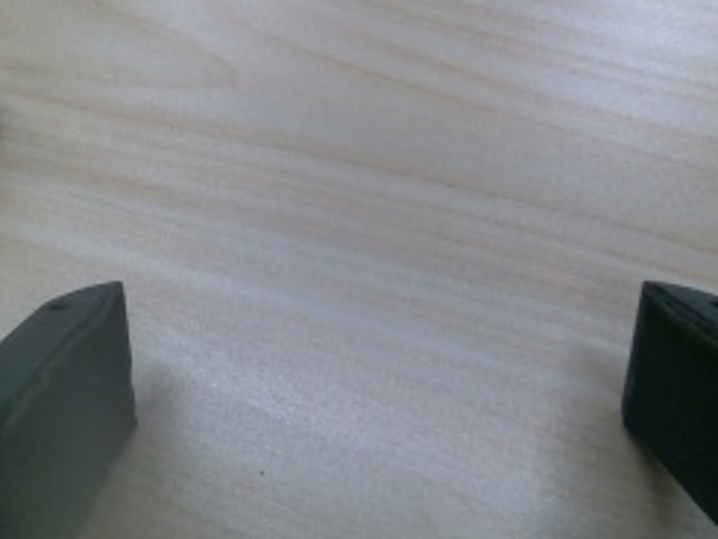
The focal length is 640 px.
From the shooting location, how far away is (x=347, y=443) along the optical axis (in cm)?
10.4

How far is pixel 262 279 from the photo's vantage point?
4.64 inches

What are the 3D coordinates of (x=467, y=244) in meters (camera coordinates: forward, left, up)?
(0.124, -0.021, 0.005)

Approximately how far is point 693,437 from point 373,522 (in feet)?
0.153

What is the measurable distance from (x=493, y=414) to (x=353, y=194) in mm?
50

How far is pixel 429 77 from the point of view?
144 millimetres

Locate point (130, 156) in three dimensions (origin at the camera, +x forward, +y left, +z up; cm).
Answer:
(13.0, 4.8, 2.4)

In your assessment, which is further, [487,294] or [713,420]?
[487,294]

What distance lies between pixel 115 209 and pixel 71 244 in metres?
0.011

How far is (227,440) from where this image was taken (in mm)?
103

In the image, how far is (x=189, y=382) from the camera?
4.23 inches

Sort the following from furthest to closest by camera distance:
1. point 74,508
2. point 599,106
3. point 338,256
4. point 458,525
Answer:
point 599,106 → point 338,256 → point 458,525 → point 74,508

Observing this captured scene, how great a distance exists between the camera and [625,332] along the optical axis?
11.6 centimetres

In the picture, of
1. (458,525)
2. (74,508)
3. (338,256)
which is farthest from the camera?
(338,256)

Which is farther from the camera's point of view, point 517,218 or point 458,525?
point 517,218

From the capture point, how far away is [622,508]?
10.1 centimetres

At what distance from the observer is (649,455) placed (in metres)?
0.106

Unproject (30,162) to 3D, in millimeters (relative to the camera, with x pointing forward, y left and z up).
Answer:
(129, 68, 22)

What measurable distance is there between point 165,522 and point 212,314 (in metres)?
0.036

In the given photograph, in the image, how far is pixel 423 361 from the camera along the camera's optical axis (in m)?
0.112

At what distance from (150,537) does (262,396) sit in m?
0.028

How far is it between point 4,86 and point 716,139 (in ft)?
0.510

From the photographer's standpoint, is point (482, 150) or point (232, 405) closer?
point (232, 405)
